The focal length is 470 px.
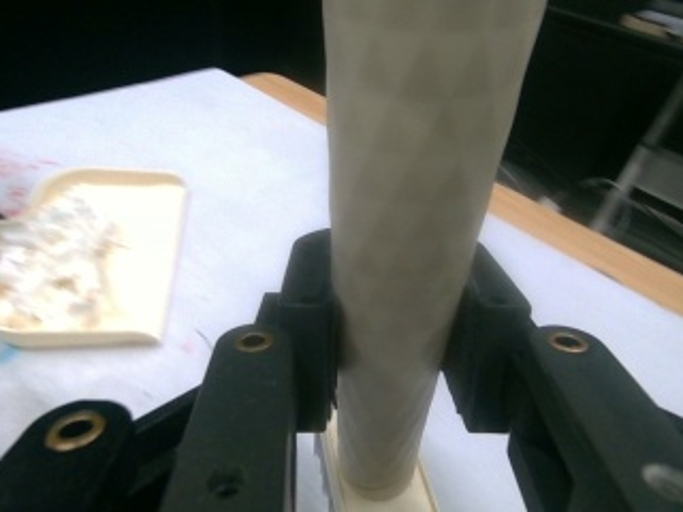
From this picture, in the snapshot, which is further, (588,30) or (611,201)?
(611,201)

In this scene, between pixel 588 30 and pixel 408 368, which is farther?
pixel 588 30

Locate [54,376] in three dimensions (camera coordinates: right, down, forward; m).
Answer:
(-0.161, 0.068, 0.260)

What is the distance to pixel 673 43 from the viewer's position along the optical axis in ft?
2.962

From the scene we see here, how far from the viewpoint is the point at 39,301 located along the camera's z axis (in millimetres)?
281

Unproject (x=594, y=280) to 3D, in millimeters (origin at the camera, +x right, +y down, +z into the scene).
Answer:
(215, 21, 390)

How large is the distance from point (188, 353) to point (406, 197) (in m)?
0.251

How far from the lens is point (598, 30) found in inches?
37.54

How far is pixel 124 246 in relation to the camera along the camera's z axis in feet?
1.138

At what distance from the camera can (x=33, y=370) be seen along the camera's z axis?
26.2 centimetres

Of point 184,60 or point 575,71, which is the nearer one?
point 184,60

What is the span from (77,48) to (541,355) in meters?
1.210

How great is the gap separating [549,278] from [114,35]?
110.9 centimetres

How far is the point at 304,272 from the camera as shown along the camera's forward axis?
8.8cm

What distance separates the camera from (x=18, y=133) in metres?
0.451

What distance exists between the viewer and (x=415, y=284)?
7.5 centimetres

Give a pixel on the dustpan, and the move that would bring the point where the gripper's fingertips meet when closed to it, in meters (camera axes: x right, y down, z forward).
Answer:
[152, 261], offset (-0.148, -0.003, 0.228)

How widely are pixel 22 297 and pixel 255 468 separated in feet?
0.976
